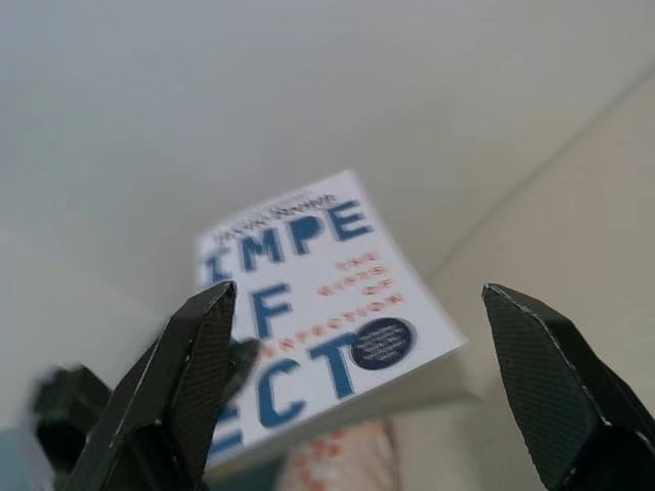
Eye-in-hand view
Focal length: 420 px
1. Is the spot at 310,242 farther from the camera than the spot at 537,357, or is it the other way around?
Probably the spot at 310,242.
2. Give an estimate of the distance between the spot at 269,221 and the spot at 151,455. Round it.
~26 centimeters
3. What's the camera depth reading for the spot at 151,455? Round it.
About 7 centimeters from the camera.
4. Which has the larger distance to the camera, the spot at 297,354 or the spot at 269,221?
The spot at 269,221.
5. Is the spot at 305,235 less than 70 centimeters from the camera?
Yes
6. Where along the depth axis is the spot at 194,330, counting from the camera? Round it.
That's 8 centimeters.
